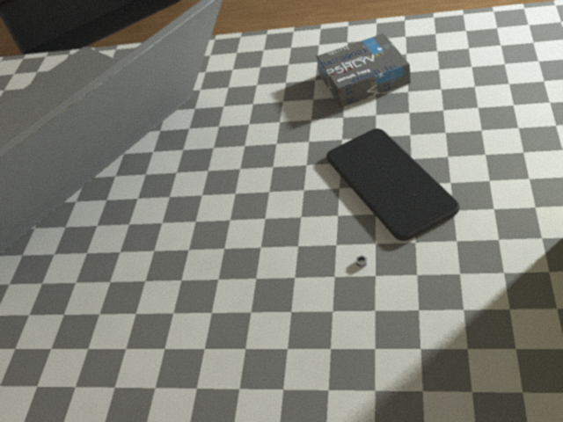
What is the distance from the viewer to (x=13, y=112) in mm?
834

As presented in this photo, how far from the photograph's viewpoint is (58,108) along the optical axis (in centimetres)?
53.1

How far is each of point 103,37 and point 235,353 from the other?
7.494ft

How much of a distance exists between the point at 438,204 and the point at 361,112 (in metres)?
0.171

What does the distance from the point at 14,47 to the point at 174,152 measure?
7.329ft

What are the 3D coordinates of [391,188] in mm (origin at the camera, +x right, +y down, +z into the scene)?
(108, -22, 632)

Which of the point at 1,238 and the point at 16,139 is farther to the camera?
the point at 1,238

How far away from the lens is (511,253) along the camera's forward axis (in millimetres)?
566

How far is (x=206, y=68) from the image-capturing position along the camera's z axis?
0.842 meters

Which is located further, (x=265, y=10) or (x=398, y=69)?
(x=265, y=10)

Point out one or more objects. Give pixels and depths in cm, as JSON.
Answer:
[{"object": "laptop", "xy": [92, 116], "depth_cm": 59.1}, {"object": "box", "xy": [363, 69], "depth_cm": 73.3}]

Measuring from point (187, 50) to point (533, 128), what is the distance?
36.7cm

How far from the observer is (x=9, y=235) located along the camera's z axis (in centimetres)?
66.2

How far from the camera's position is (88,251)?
2.166 ft

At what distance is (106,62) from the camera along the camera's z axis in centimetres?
87.2

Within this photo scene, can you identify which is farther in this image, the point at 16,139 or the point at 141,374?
the point at 141,374

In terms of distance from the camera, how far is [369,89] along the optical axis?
73.3 cm

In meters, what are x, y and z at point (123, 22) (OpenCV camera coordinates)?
(-0.646, -0.772, 2.613)
